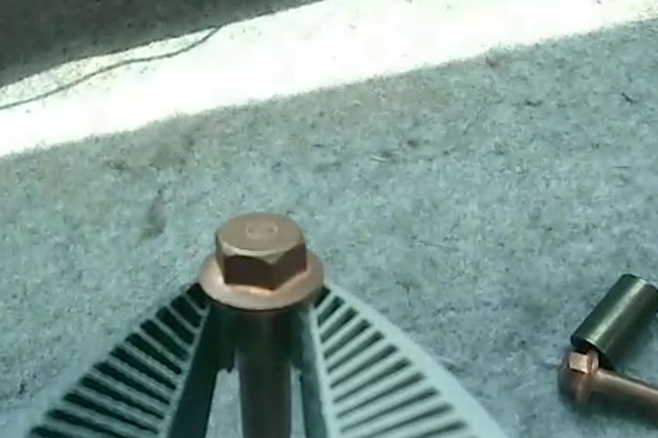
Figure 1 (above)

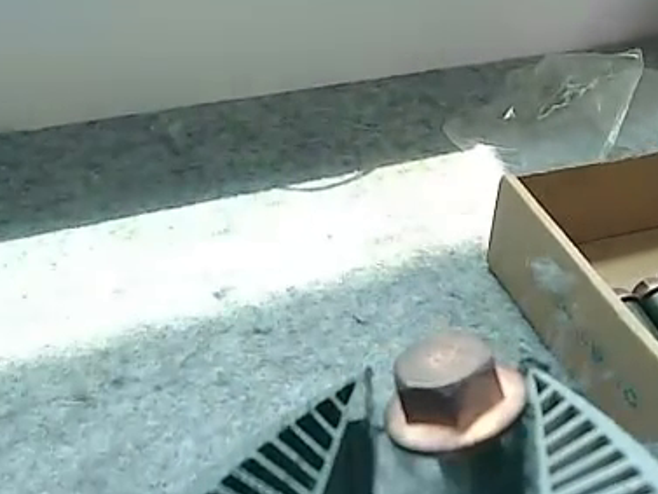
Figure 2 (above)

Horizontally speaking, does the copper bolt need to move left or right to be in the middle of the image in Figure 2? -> left
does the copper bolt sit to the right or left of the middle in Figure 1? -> right
